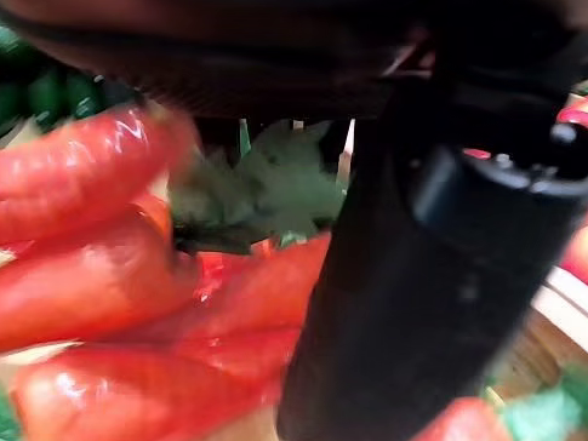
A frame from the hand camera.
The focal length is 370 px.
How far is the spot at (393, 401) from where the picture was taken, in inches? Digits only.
3.0
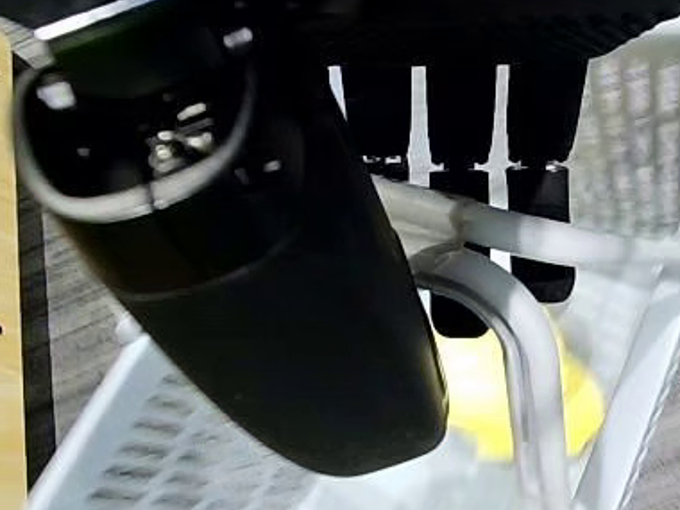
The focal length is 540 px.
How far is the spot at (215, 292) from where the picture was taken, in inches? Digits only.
2.6
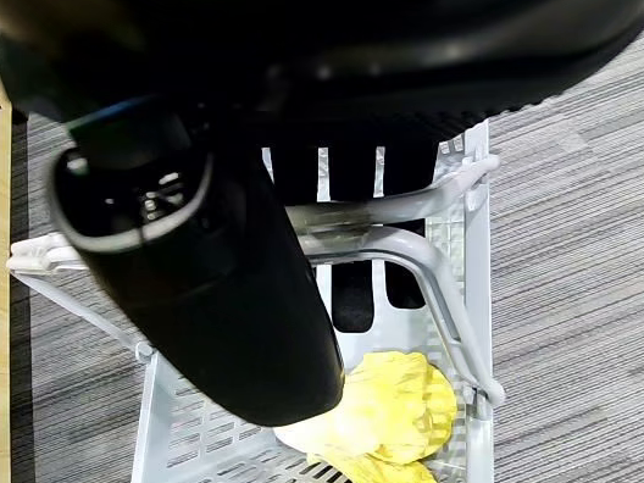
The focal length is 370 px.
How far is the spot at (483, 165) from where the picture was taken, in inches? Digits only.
6.0
